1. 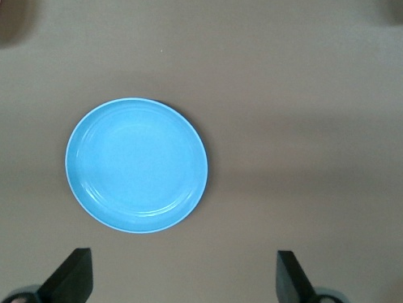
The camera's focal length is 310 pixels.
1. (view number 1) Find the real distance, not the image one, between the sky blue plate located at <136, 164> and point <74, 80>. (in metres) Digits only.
0.15
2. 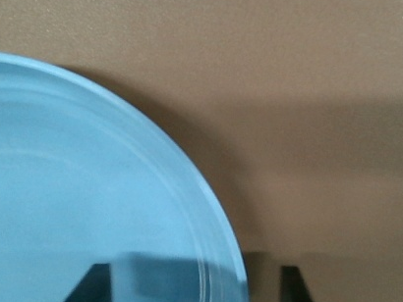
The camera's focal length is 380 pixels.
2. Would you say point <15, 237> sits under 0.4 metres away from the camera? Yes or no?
yes
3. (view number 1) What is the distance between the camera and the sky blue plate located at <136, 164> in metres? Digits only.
0.46
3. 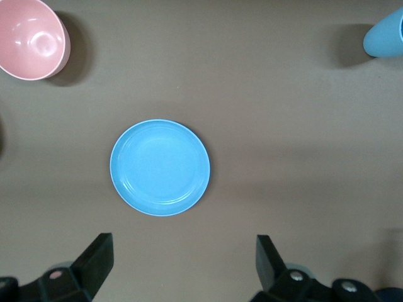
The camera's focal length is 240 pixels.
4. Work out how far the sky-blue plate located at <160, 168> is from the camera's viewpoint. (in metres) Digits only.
0.50
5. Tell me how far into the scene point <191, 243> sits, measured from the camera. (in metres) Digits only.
0.54
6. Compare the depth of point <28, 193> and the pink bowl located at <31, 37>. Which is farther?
point <28, 193>
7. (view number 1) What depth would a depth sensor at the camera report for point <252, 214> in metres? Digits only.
0.48
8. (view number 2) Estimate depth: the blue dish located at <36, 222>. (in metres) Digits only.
0.17
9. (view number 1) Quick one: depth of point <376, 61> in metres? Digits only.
0.42
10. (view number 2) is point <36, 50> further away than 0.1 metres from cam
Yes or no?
yes
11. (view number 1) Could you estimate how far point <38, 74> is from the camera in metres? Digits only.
0.43
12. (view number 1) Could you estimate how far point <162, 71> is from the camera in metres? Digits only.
0.43
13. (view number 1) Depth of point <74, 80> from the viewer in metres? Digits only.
0.43
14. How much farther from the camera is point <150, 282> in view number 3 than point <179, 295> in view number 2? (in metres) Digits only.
0.39
